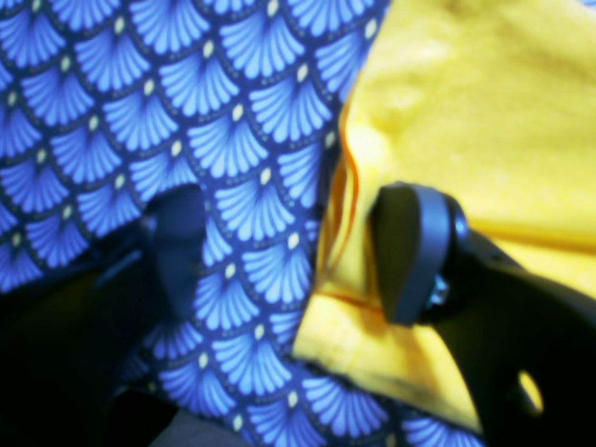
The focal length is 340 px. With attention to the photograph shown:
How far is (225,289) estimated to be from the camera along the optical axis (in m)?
0.134

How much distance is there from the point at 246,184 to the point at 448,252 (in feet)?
0.257

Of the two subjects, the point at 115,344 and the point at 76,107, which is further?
the point at 76,107

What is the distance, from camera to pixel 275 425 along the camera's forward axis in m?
0.133

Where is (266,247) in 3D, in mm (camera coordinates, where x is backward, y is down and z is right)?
(-130, 9, -12)

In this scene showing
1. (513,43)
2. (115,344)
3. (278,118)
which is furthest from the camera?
(278,118)

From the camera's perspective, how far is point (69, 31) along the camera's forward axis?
0.136 m

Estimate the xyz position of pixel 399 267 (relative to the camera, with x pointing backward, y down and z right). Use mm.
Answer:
(-84, 11, 25)

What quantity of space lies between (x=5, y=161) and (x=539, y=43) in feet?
0.667

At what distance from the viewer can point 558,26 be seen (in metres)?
0.096

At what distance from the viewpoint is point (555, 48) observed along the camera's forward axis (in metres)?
0.096

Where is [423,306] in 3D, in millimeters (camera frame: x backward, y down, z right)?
(-84, 21, 31)

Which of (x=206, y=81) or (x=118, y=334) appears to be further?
(x=206, y=81)

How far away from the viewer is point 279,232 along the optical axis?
12.9cm

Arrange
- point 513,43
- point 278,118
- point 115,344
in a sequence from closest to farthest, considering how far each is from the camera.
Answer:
point 115,344 → point 513,43 → point 278,118

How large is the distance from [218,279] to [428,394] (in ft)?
0.288

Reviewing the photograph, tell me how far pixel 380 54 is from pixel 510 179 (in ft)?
0.187

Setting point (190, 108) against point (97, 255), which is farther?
point (190, 108)

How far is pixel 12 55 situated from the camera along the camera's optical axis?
0.140m

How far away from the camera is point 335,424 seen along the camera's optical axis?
5.10 inches

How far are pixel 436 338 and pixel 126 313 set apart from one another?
97 millimetres

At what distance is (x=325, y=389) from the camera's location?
0.426 ft

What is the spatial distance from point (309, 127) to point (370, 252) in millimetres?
52
